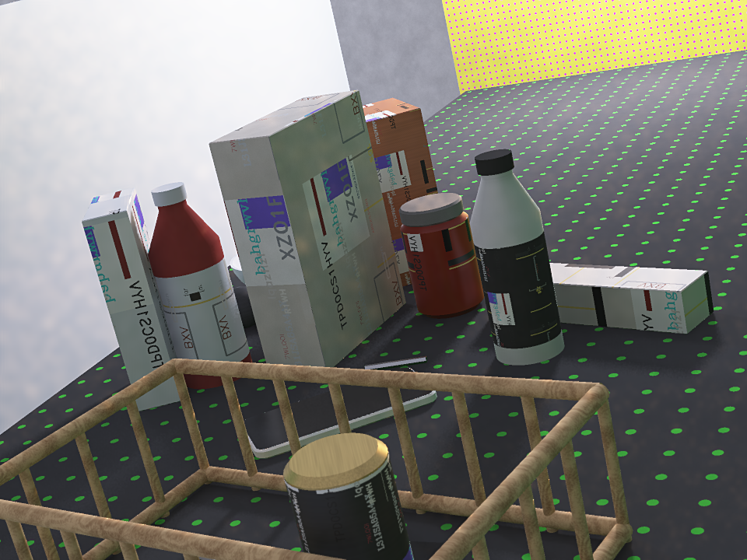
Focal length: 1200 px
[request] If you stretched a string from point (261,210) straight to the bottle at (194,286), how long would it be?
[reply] Roughly 3.8in.
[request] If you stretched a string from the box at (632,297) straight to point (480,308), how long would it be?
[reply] Roughly 7.1in.
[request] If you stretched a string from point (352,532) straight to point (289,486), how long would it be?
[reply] Roughly 1.5in.
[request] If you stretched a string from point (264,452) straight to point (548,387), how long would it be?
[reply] Roughly 11.8in.
